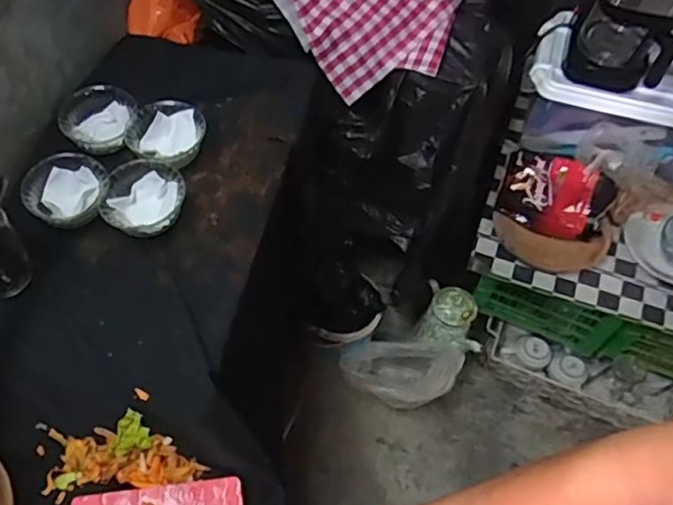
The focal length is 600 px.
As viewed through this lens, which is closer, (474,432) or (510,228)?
(510,228)

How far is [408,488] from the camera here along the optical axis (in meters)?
1.400

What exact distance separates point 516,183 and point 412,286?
1.266 feet

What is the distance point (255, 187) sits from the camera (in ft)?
2.738

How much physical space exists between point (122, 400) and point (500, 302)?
1.002 metres

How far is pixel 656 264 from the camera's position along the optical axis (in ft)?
4.117

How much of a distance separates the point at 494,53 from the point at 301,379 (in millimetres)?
818

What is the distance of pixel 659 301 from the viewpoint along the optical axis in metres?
1.225

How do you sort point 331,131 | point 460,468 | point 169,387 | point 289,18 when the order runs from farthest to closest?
point 460,468
point 331,131
point 289,18
point 169,387

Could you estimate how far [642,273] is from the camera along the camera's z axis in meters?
1.264

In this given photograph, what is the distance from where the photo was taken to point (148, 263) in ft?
2.460

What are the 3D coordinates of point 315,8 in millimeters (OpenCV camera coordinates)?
(-36, -362, 916)

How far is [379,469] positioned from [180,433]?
2.812 feet

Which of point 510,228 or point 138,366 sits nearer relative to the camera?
point 138,366

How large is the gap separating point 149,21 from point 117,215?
0.518 m

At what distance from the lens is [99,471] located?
0.642m

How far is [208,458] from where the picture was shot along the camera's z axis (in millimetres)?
666

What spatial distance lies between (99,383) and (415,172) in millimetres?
663

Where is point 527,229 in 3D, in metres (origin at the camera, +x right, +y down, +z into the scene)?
(0.363, -0.044, 1.262)

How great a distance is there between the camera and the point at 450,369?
1.423 meters

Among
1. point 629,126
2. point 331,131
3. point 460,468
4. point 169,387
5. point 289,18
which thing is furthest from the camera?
point 460,468

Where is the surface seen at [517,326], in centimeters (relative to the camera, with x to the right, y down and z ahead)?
(42.1, 17.9, 152.7)

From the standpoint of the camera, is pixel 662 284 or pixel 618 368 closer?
pixel 662 284
